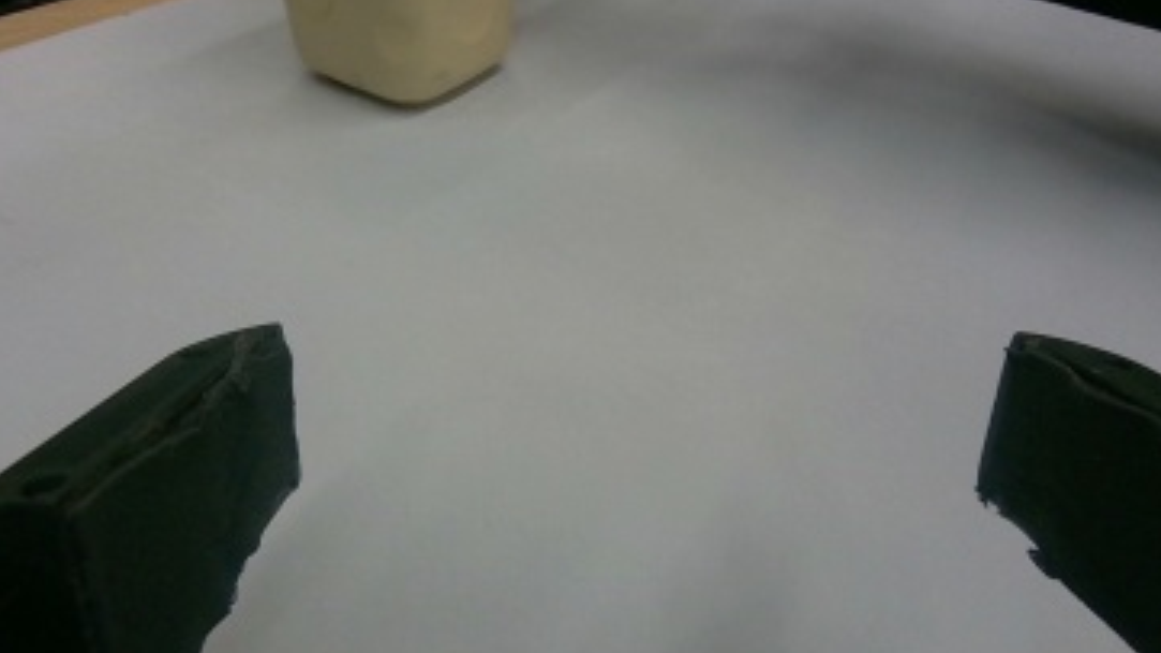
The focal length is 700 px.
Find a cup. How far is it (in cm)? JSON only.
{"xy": [403, 17], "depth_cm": 28.1}
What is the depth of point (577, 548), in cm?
16.9
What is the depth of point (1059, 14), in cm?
46.5
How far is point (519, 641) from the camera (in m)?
0.152
